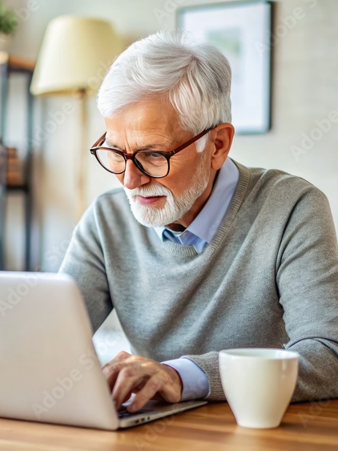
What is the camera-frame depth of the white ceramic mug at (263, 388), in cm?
108.3
